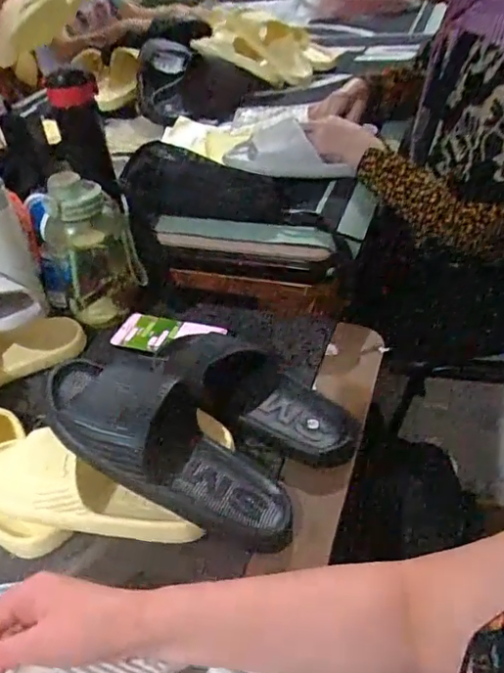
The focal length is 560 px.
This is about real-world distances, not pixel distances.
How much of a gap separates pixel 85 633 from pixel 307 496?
264 mm

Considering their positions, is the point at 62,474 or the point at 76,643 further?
the point at 62,474

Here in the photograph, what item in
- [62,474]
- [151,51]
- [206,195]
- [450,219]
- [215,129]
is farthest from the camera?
[151,51]

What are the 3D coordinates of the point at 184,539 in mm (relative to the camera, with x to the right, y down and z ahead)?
(-62, 187, 519)

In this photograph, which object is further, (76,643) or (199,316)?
(199,316)

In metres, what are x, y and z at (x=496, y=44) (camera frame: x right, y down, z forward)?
(0.298, -0.356, 0.692)

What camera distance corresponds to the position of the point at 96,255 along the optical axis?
80.5 centimetres

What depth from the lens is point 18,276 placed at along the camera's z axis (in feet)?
2.728

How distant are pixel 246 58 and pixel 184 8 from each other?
2.233 ft

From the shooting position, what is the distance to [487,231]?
79.6cm

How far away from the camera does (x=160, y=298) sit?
861mm

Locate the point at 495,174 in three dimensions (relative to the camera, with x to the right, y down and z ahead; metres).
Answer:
(0.319, -0.212, 0.741)

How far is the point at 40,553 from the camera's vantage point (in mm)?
538

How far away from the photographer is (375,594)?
41.9 cm

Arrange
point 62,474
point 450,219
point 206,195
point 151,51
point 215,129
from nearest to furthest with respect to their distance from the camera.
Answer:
point 62,474, point 450,219, point 206,195, point 215,129, point 151,51

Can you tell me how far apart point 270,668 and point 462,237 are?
619 millimetres

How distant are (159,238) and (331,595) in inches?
22.37

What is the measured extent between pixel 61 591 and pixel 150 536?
0.376ft

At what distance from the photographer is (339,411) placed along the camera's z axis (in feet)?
2.205

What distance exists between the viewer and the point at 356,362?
73.0 centimetres

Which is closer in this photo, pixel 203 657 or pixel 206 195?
pixel 203 657

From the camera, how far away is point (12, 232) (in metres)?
0.786

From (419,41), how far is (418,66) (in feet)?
1.655
